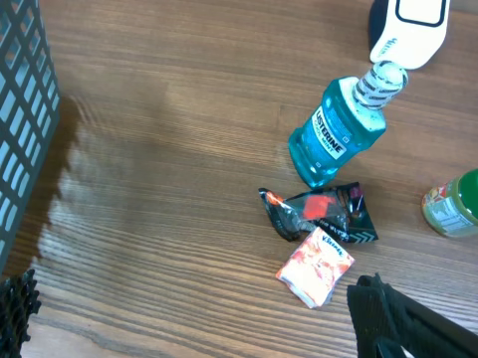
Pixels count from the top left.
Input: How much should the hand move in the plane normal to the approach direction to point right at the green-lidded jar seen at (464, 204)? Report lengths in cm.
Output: Shift 30.2 cm to the right and 10.7 cm down.
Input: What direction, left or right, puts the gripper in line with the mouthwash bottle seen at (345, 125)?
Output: Right, no doubt.
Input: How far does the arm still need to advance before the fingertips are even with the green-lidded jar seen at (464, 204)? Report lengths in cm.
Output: About 23.6 cm along the axis.
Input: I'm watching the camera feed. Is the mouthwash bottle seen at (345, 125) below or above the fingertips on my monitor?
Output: The mouthwash bottle seen at (345, 125) appears above the fingertips in the frame.
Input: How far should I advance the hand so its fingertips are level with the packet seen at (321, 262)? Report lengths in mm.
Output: Roughly 203 mm.
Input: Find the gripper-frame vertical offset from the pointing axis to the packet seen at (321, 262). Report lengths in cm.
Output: The TCP, moving up or down in the gripper frame to center on the packet seen at (321, 262), needs to go 16.0 cm down.
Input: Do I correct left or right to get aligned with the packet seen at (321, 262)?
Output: Going by the photo, right.
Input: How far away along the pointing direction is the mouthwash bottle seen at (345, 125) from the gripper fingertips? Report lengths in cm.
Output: Something like 23.7 cm.
